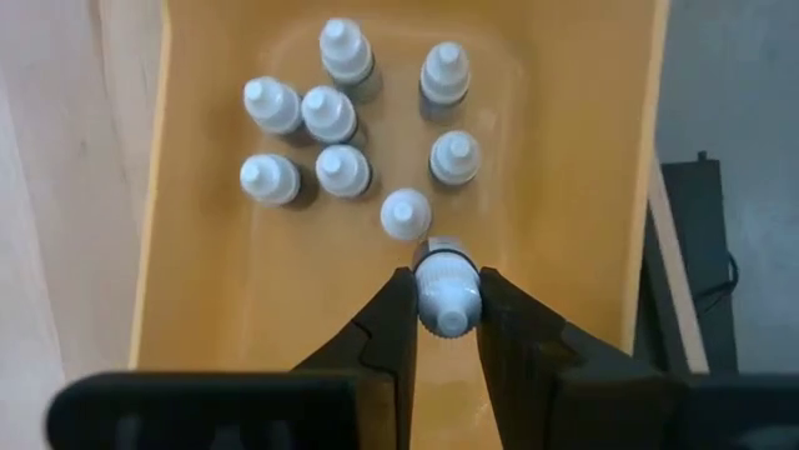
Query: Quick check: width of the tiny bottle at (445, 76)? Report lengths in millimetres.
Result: The physical width of the tiny bottle at (445, 76) comes out to 16 mm.
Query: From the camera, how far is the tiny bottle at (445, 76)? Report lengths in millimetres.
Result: The camera sees the tiny bottle at (445, 76) at a depth of 134 mm.
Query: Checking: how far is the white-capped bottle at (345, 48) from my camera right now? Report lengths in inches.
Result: Relative to the camera, the white-capped bottle at (345, 48) sits at a depth of 5.1 in.
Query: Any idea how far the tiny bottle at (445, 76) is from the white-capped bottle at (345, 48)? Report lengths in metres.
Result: distance from the tiny bottle at (445, 76) to the white-capped bottle at (345, 48) is roughly 0.034 m
